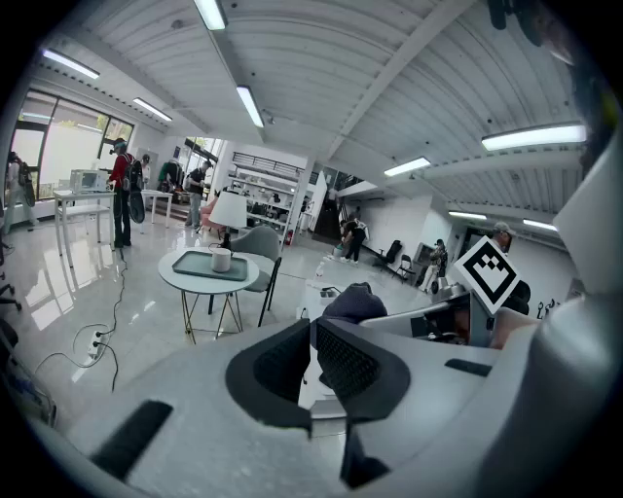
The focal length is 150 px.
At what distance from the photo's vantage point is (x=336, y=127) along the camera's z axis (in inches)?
93.65

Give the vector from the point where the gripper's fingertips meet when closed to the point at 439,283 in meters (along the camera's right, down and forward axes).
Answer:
(0.160, -0.006, 0.045)

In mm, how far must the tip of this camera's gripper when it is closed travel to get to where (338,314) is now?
69

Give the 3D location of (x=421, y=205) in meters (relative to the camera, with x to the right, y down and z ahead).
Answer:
(3.386, -1.298, 3.816)

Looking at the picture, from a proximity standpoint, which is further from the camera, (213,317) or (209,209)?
(209,209)

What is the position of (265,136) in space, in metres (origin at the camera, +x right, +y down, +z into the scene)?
(-1.235, -2.984, 3.300)

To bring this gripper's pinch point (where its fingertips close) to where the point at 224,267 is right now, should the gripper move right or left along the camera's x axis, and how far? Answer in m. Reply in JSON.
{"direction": "left", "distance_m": 0.397}

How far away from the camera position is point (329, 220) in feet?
19.560

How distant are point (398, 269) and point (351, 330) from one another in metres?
4.770

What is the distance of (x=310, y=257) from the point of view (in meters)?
3.581

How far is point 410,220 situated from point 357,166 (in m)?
2.344

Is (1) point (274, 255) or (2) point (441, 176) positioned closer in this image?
(1) point (274, 255)

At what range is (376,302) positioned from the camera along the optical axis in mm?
152

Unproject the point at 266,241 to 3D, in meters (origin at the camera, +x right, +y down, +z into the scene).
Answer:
(-0.412, -0.057, 1.309)

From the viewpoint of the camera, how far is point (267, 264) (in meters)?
2.381

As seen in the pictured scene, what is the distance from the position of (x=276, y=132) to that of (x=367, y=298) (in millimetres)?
4268

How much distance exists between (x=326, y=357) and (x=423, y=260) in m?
4.999

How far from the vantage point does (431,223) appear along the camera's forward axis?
12.108ft

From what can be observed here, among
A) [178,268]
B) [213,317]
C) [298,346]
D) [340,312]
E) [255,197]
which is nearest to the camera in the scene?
[298,346]

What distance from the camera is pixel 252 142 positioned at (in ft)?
11.292

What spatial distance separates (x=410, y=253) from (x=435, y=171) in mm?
2429

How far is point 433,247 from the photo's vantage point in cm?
372.8

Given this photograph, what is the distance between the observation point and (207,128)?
292.4 centimetres

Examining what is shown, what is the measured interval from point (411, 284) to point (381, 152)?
3657 mm

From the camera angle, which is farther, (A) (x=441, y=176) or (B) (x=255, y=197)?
(B) (x=255, y=197)

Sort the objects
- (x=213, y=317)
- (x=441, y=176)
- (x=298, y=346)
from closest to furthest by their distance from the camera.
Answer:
(x=298, y=346)
(x=213, y=317)
(x=441, y=176)

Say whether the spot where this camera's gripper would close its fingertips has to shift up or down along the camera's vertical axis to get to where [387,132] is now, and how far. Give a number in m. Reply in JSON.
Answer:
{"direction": "up", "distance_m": 2.042}
